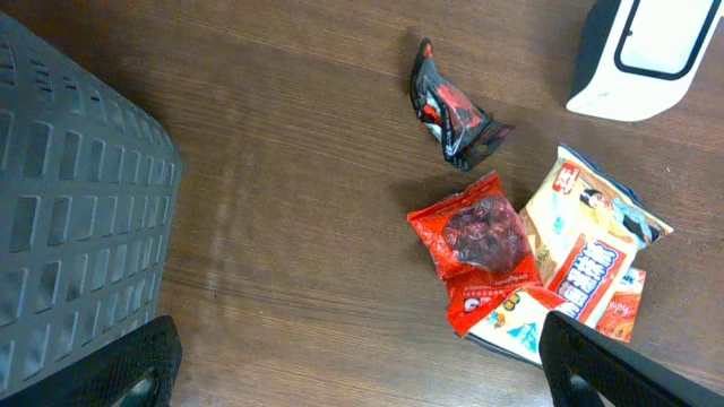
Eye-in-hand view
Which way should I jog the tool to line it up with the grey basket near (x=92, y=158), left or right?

I'm going with left.

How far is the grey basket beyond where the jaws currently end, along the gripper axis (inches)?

That'd be 5.4 inches.

